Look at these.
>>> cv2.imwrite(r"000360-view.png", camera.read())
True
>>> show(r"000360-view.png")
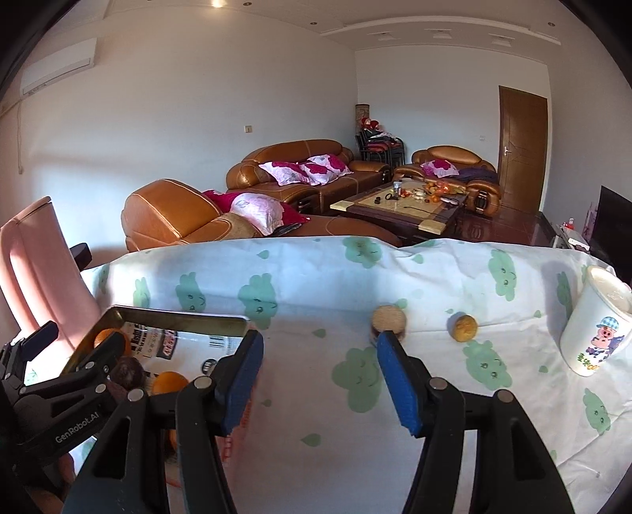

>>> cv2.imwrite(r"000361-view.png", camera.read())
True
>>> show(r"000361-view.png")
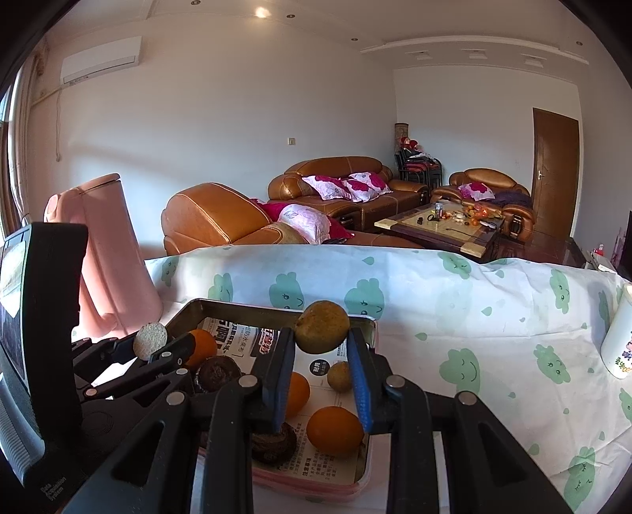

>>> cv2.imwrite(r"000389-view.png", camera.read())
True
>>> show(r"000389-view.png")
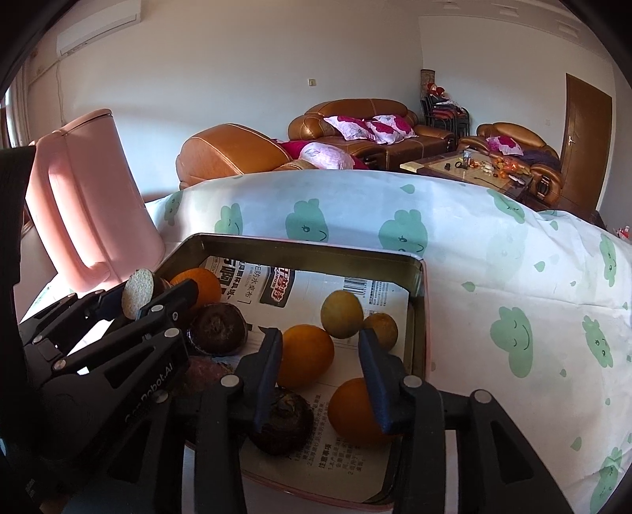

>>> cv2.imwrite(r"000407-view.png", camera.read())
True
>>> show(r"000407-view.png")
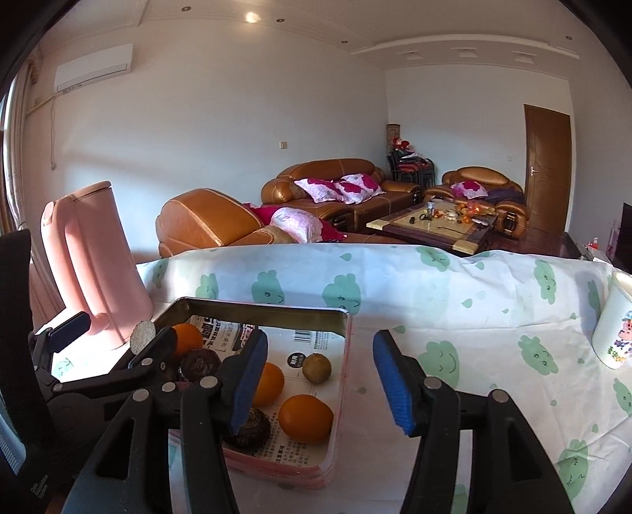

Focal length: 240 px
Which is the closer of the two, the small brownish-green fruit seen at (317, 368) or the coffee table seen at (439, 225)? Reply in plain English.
From the camera's viewpoint, the closer of the small brownish-green fruit seen at (317, 368) and the coffee table seen at (439, 225) is the small brownish-green fruit.
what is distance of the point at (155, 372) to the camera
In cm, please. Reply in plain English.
The point at (155, 372) sits 10.1 centimetres from the camera.
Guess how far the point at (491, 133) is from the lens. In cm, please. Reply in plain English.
The estimated depth of the point at (491, 133) from the camera is 271.5 centimetres.
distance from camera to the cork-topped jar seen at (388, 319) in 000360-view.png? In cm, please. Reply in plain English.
From the lens, the cork-topped jar seen at (388, 319) in 000360-view.png is about 21.3 centimetres away.
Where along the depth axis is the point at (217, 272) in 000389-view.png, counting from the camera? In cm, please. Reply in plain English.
The point at (217, 272) in 000389-view.png has a depth from the camera of 21.5 centimetres.
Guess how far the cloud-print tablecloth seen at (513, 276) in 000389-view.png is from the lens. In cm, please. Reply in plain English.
The cloud-print tablecloth seen at (513, 276) in 000389-view.png is at a depth of 17.7 centimetres.
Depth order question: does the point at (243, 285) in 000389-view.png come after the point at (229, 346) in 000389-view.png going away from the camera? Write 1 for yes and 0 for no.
1
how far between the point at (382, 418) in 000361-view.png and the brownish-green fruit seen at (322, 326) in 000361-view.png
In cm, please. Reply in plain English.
The direct distance between the point at (382, 418) in 000361-view.png and the brownish-green fruit seen at (322, 326) in 000361-view.png works out to 5.4 centimetres.
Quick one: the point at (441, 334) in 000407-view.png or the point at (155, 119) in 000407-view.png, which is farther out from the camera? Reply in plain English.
For the point at (155, 119) in 000407-view.png versus the point at (441, 334) in 000407-view.png, the deeper object is the point at (155, 119) in 000407-view.png.
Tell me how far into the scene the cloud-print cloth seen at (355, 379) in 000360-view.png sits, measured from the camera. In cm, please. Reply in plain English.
In camera coordinates, the cloud-print cloth seen at (355, 379) in 000360-view.png has a depth of 19.2 centimetres.
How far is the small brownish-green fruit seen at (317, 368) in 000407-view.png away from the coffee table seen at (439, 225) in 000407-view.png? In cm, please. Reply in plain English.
Taking depth into account, the small brownish-green fruit seen at (317, 368) in 000407-view.png and the coffee table seen at (439, 225) in 000407-view.png are 166.8 centimetres apart.
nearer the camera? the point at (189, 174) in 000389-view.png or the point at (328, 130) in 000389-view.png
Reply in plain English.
For the point at (189, 174) in 000389-view.png versus the point at (328, 130) in 000389-view.png, closer to the camera is the point at (189, 174) in 000389-view.png.
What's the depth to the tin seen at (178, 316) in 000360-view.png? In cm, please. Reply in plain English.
In camera coordinates, the tin seen at (178, 316) in 000360-view.png has a depth of 21.4 centimetres.
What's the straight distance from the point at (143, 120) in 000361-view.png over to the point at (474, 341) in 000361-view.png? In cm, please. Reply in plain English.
The Euclidean distance from the point at (143, 120) in 000361-view.png to the point at (474, 341) in 000361-view.png measures 252.4 centimetres.
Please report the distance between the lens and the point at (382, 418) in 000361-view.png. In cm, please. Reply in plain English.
Relative to the camera, the point at (382, 418) in 000361-view.png sits at a depth of 6.3 centimetres.
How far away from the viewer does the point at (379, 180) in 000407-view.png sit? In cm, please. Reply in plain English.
From the lens, the point at (379, 180) in 000407-view.png is about 342.4 centimetres away.
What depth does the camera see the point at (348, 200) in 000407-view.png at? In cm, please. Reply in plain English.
The camera's distance to the point at (348, 200) in 000407-view.png comes out to 247.7 centimetres.
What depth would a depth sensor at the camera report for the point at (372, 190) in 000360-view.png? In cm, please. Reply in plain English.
The point at (372, 190) in 000360-view.png appears at a camera distance of 194.8 centimetres.
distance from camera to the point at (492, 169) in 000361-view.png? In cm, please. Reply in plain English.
In camera coordinates, the point at (492, 169) in 000361-view.png has a depth of 285.9 centimetres.
